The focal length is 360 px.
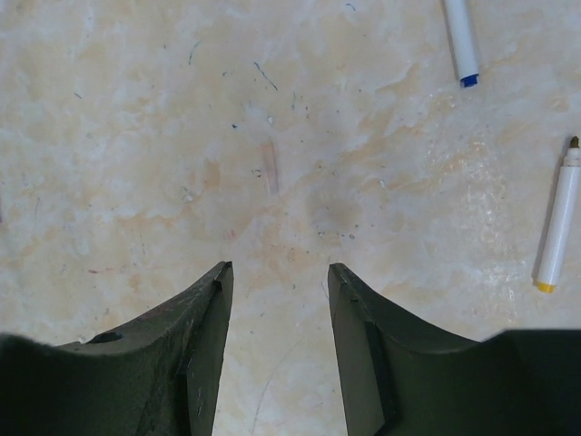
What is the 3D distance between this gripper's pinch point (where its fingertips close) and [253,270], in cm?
11.1

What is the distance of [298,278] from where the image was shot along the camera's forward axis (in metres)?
0.249

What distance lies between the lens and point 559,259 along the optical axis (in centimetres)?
19.9

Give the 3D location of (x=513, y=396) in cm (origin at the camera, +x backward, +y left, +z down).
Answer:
(-3.7, -2.3, 1.8)

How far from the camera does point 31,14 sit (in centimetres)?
27.1

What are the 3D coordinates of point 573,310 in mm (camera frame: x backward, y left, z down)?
(-208, -167, 53)

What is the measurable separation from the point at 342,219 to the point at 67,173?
22.4cm

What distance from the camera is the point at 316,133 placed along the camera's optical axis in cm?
23.0

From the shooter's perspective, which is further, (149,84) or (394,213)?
(149,84)

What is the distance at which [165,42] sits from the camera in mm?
247

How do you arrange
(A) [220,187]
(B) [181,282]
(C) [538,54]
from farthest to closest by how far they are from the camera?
(B) [181,282]
(A) [220,187]
(C) [538,54]

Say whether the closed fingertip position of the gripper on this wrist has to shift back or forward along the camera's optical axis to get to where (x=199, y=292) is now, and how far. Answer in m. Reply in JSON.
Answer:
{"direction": "back", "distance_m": 0.041}

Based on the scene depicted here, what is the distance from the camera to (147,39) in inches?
9.85

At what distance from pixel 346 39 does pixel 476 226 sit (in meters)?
0.139

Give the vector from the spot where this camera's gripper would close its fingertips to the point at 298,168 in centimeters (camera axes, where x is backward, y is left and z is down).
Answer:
(-8.8, -0.9, -5.5)

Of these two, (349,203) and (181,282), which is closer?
(349,203)

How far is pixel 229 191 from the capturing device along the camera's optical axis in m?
0.252

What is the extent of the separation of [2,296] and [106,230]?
5.58 inches

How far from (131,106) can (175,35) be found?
0.061 metres

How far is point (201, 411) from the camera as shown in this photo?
0.097 meters

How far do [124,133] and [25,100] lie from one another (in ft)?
0.319

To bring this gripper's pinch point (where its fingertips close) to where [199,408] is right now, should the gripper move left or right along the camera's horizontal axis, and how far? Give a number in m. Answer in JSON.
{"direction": "left", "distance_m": 0.020}

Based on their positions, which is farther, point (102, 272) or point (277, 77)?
point (102, 272)

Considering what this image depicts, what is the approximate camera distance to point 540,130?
0.648 feet

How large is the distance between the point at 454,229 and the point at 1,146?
14.28 inches

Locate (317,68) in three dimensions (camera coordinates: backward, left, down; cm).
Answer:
(-22.4, -1.7, -9.6)

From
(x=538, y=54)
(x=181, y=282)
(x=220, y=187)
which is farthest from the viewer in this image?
(x=181, y=282)
